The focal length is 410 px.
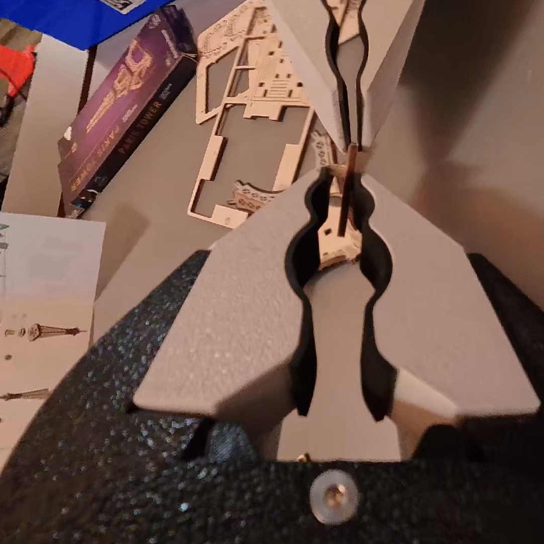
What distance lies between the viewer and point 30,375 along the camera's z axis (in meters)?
0.348

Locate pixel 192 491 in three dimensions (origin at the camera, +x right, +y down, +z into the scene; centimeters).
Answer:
(-0.9, 2.6, 5.7)

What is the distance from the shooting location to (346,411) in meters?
0.200

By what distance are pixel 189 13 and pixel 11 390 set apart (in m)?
0.340

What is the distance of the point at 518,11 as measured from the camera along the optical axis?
164 millimetres

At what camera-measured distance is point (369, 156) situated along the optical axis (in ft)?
0.693

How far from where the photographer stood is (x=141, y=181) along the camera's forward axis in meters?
0.363

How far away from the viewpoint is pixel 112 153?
0.377 meters

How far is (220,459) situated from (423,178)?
0.547ft

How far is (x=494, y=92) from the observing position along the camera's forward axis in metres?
0.168

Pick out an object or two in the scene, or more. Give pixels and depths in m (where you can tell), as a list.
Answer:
- kit box (121, 117): 0.371 m
- punched-out wooden sheet (242, 112): 0.291 m
- thin wooden strip (350, 172)

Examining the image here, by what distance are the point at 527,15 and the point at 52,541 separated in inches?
9.28

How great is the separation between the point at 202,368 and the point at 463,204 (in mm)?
148

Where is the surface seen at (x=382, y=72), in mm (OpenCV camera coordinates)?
(41, -75, 138)

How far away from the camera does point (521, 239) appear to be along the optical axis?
0.508ft
